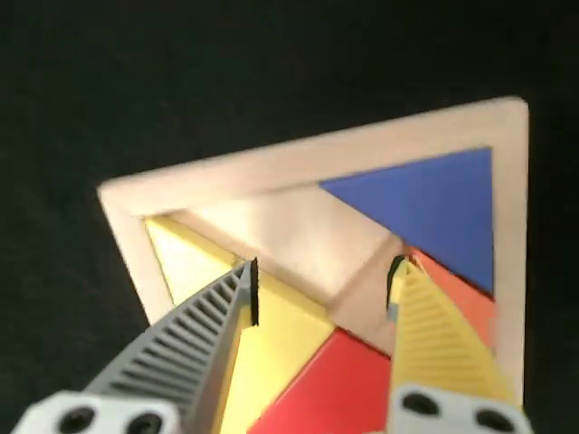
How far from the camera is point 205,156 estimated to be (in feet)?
0.394

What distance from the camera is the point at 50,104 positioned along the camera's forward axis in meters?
0.111

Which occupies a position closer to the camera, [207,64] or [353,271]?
[207,64]

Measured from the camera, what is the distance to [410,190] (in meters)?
0.123

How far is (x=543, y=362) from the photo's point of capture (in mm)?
149

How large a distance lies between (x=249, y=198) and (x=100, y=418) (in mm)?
71

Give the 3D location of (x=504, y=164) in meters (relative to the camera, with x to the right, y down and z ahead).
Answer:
(0.064, -0.014, 0.118)

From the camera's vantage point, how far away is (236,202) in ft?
0.411

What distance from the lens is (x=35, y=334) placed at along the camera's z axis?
0.139 meters

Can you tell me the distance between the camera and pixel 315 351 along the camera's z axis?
139mm

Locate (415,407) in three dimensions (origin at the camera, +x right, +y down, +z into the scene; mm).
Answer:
(24, 35, 75)

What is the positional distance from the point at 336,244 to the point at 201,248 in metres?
0.043

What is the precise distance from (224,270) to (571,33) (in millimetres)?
117

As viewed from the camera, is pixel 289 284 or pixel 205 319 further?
pixel 289 284

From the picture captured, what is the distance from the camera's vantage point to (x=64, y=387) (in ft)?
0.483

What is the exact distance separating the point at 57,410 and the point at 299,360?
0.085m
